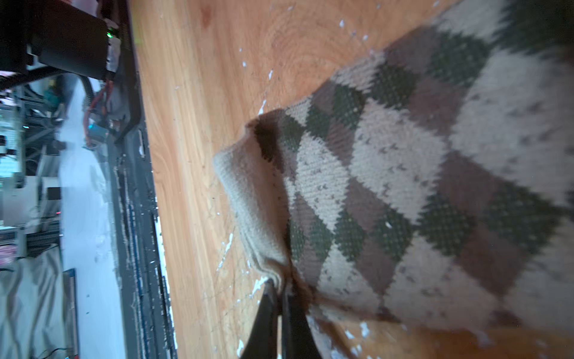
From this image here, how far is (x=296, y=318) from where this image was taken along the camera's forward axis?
2.70 inches

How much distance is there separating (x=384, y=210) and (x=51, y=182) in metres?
0.78

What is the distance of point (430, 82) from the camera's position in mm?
59

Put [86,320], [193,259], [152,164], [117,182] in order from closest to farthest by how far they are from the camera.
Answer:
1. [193,259]
2. [152,164]
3. [117,182]
4. [86,320]

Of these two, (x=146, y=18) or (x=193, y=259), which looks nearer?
(x=193, y=259)

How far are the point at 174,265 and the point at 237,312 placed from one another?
78 millimetres

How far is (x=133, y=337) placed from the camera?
21.8 cm

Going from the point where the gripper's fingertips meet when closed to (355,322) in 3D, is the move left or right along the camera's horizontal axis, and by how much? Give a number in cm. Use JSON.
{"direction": "right", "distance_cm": 3.1}

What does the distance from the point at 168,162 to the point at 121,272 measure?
0.537 ft

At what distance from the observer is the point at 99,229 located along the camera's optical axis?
0.30 meters

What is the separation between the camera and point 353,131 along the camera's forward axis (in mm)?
73

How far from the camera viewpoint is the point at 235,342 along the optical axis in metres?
0.12

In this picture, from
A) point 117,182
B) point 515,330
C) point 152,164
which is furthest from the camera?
point 117,182

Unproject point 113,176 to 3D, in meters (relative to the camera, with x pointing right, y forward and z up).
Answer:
(-0.215, 0.259, -0.003)

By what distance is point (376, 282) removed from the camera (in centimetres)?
7.1

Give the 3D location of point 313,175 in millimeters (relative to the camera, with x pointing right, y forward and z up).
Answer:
(14, 84, -1)

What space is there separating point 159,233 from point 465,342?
21.6cm

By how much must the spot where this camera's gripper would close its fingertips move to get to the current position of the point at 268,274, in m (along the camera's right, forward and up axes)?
(-0.005, 0.002, 0.005)

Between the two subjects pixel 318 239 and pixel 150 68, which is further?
pixel 150 68

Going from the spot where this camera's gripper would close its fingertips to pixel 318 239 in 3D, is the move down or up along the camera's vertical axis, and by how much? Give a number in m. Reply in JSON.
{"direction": "up", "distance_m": 0.025}

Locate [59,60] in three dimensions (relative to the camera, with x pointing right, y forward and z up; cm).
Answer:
(-22.8, 20.7, 10.9)

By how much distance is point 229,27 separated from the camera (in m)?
0.13

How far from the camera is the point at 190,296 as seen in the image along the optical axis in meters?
0.15

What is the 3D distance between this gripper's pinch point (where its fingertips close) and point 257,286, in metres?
0.03

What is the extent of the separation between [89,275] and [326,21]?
470 millimetres
